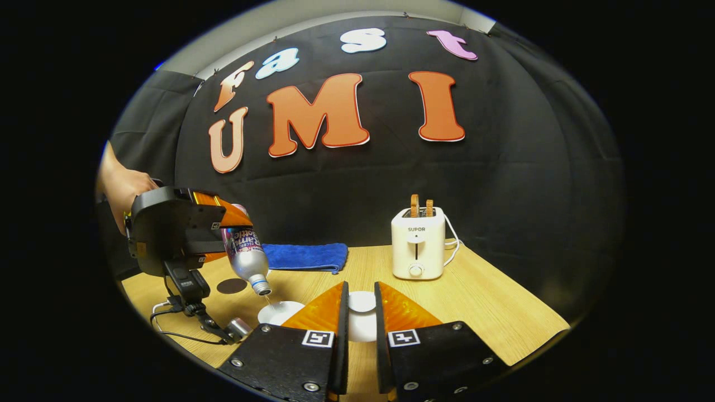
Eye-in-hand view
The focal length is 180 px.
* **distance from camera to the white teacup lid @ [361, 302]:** 11 cm
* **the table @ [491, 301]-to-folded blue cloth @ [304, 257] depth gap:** 31 cm
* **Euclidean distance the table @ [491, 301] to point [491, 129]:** 57 cm
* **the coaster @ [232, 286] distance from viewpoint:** 34 cm
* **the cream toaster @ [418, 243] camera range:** 35 cm
